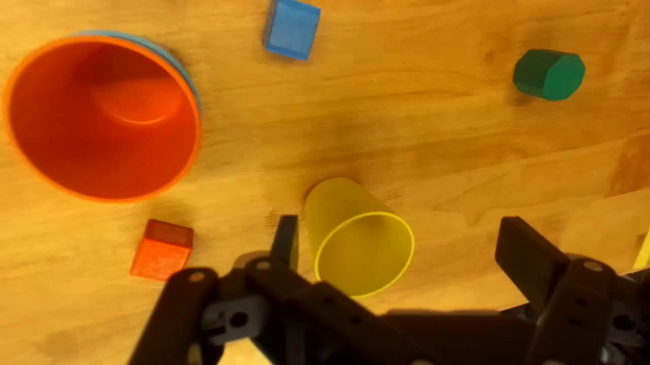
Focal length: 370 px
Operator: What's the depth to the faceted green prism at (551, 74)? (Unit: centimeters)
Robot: Around 30.2 cm.
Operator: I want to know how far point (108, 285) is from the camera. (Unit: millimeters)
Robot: About 319 mm from the camera.
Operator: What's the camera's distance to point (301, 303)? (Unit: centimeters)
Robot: Its depth is about 9.0 cm.
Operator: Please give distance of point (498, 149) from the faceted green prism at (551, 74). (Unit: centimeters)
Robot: Roughly 8.7 cm in a straight line.
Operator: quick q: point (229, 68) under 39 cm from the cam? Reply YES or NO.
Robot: YES.
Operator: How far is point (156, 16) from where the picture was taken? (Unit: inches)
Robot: Depth: 9.5 in.
